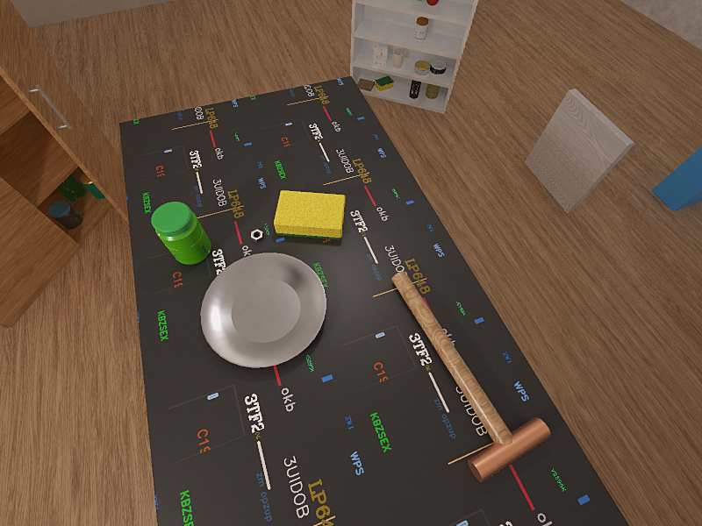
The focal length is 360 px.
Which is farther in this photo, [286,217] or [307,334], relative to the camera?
[286,217]

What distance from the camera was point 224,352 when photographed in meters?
0.50

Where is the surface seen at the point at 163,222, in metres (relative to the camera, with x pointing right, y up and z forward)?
(-0.269, 0.059, 0.512)

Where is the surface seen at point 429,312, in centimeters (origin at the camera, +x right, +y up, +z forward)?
(11.7, -7.4, 53.4)

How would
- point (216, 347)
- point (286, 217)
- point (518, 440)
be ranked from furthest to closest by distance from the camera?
point (286, 217) > point (216, 347) > point (518, 440)

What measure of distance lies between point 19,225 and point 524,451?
1647 mm

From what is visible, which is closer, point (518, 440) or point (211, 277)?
point (518, 440)

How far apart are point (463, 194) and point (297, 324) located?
1425 millimetres

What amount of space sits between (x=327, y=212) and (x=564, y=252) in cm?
139.5

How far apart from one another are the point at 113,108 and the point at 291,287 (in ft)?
6.76

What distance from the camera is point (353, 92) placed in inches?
32.52

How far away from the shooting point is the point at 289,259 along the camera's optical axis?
1.895ft

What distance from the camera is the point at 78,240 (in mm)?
1525

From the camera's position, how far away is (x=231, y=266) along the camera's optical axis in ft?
1.86

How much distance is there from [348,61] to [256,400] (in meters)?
2.30

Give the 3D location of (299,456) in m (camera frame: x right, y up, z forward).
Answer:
(-0.066, -0.247, 0.456)

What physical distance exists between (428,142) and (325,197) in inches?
57.92

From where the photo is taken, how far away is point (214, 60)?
2.22 metres

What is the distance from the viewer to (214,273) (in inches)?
22.92

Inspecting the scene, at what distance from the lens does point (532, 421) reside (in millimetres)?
467

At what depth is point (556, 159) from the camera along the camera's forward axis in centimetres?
166.2

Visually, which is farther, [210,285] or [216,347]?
[210,285]

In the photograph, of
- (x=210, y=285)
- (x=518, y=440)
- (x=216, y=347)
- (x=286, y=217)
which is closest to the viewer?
(x=518, y=440)
